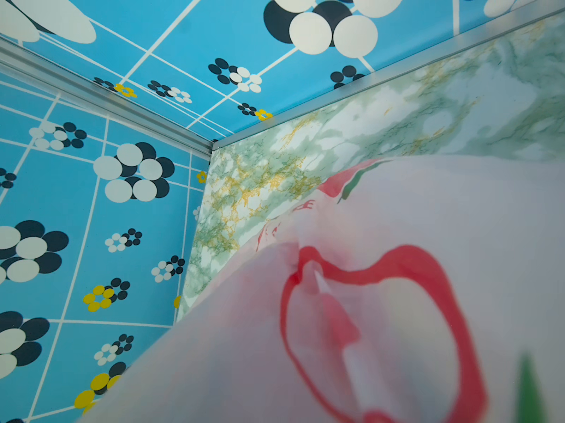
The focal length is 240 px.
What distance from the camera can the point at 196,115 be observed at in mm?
537

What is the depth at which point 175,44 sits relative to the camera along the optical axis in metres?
0.360

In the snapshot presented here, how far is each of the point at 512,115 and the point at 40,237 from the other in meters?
0.694

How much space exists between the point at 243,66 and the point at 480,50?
0.309 metres

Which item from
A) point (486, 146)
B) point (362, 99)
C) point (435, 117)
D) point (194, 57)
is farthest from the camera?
point (194, 57)

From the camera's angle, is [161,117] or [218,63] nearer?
[218,63]

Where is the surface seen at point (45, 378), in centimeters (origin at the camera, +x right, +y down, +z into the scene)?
(-41.0, 27.2, 46.8)

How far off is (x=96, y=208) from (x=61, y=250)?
8.8 centimetres

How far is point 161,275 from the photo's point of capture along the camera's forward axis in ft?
1.951

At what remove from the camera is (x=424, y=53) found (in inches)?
10.41

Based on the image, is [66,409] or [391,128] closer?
[391,128]

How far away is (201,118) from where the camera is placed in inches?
21.49

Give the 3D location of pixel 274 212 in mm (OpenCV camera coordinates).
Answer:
(-10, 1, 379)

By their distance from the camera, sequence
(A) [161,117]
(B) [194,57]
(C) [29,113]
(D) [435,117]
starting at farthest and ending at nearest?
(A) [161,117]
(C) [29,113]
(B) [194,57]
(D) [435,117]

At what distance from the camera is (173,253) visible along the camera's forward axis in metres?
0.616

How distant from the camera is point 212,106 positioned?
49.1cm

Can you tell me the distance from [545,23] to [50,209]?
2.375ft

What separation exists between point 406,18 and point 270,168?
0.263 m

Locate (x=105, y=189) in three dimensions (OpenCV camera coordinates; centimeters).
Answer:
(-36.2, -4.4, 52.8)

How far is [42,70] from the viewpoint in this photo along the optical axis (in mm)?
453

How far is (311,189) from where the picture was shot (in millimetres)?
331

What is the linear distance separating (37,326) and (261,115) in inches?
20.90

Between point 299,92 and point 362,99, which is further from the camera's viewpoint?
point 299,92
